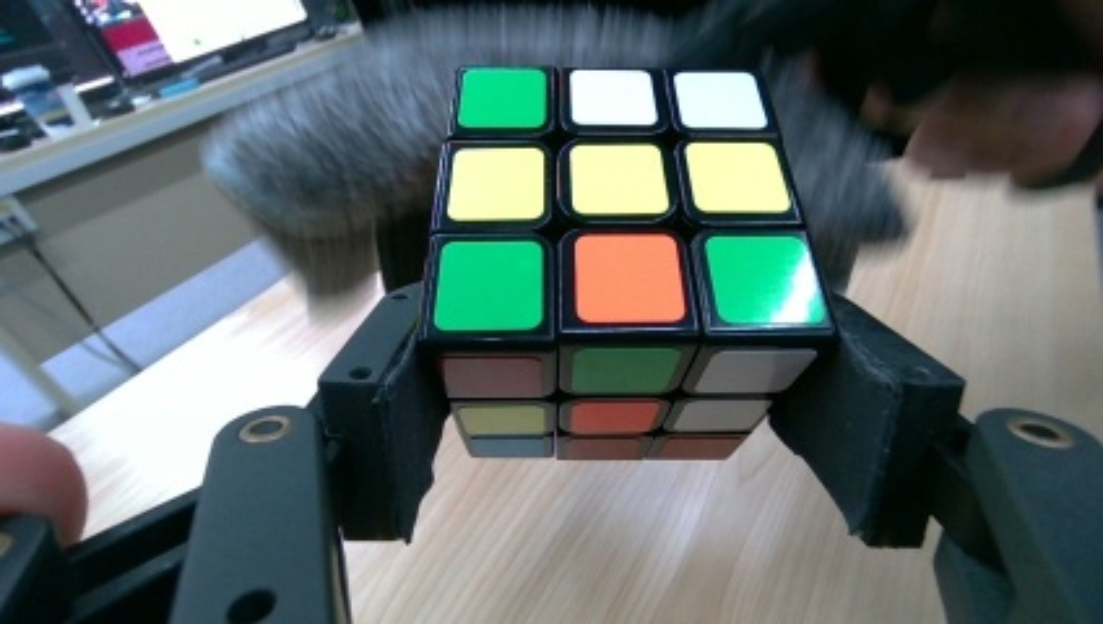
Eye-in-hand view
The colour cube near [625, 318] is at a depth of 3 in.
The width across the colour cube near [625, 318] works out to 2 in.
